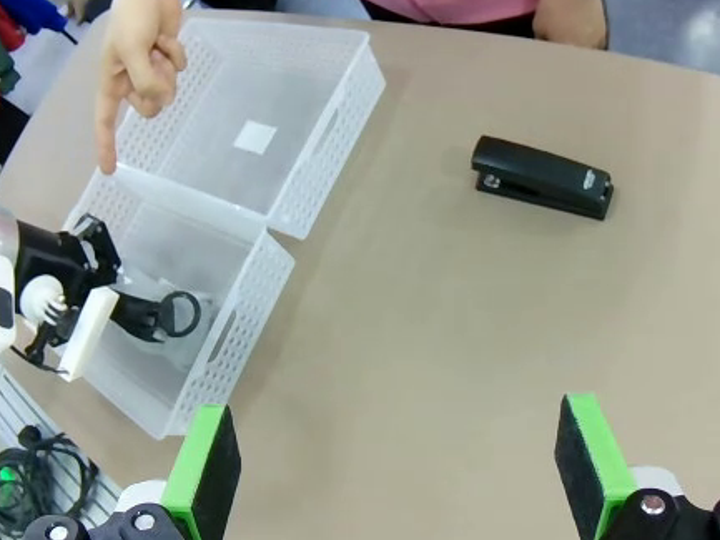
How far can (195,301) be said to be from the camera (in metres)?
0.53

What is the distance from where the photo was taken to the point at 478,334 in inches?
19.08

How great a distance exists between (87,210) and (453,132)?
1.420ft

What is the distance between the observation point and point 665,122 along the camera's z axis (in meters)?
0.47

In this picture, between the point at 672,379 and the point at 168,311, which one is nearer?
the point at 672,379

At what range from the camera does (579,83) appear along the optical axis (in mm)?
520

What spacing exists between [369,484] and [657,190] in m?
0.34

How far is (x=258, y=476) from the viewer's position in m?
0.53

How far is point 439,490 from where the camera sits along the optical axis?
45.3cm

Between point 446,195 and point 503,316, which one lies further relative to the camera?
point 446,195

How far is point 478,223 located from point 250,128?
30.9 centimetres

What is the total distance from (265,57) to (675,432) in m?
0.59

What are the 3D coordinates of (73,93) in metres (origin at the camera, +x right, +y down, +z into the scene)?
(-0.490, -0.293, 0.919)

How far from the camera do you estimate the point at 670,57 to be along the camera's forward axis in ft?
4.78

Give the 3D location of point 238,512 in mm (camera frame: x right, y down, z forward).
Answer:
(-114, 225, 523)

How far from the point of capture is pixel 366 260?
555mm

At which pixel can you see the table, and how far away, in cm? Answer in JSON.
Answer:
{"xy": [522, 333], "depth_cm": 46.8}

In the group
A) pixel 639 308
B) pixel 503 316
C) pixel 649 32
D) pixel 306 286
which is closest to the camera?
pixel 639 308

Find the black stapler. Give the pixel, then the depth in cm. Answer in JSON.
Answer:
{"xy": [541, 175], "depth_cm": 45.8}
